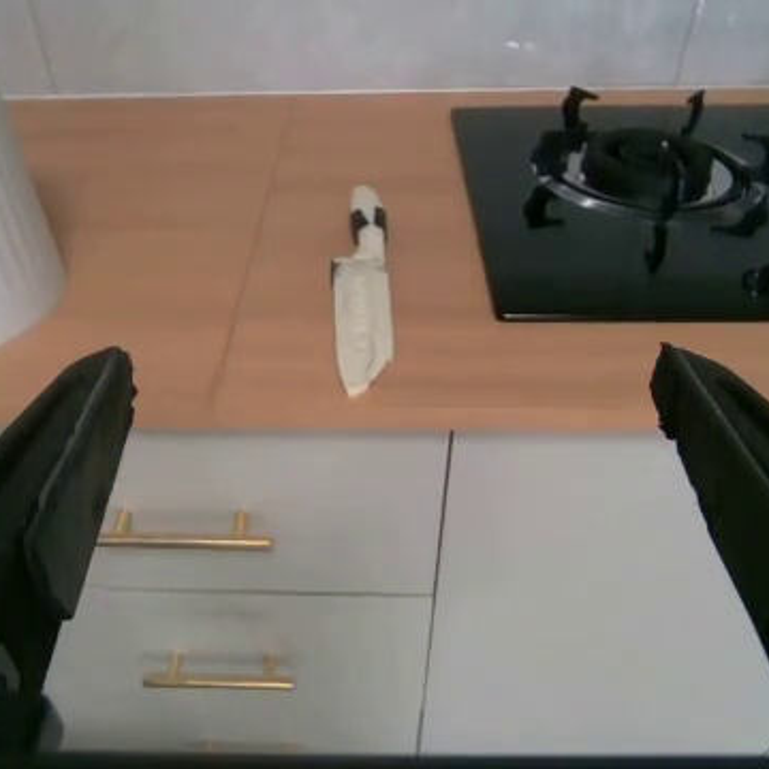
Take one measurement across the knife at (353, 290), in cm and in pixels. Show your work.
Actual size ≈ 4.0 cm
Endpoints: (334, 292), (388, 289)
Size in the image = √((388 − 334)² + (292 − 289)²) = 54 px
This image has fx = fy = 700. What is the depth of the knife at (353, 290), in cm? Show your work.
Distance = focal length × actual size / size in the image = 700 × 4.0 / 54 = 51.9 cm
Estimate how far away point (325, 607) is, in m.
0.642
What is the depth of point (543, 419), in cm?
44.1
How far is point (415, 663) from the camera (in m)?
0.724
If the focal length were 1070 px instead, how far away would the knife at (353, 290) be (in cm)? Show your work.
Distance = focal length × actual size / size in the image = 1070 × 4.0 / 54 = 79.3 cm
